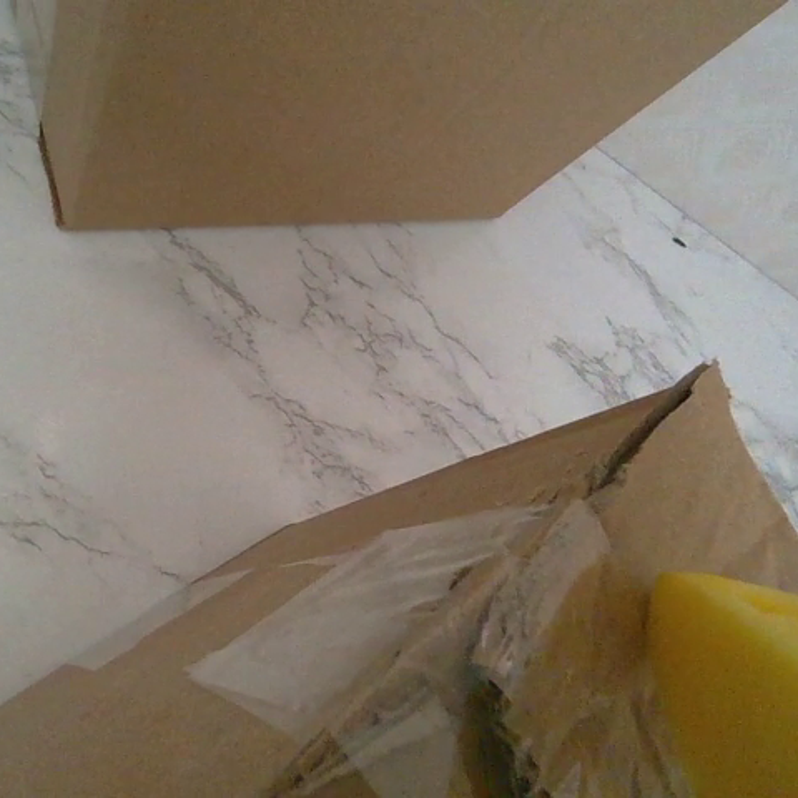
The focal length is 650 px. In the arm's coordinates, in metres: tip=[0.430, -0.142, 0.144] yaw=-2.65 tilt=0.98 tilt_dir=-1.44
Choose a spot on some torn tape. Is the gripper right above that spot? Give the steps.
Torn tape: pixel (393, 624)
Spot straight below the gripper: (117, 622)
Offset right in the picture ≈ 0.004 m
Offset up in the picture ≈ -0.003 m
Picture right, in the arm's axes = (cos(yaw), sin(yaw)) = (cos(-2.65), sin(-2.65)) = (-0.882, -0.472)
Picture up, in the arm's axes = (-sin(yaw), cos(yaw)) = (0.472, -0.882)
Move = offset right · picture right + offset up · picture up = 0.004 · (-0.882, -0.472) + (-0.003) · (0.472, -0.882) = (-0.005, 0.001) m
Goal = tip + move = (0.430, -0.142) + (-0.005, 0.001) = (0.425, -0.141) m
Length of the move = √((-0.005)² + 0.001²) = 0.005 m
Lined up (within 0.02 m)? 0.005 < 0.02, so yes
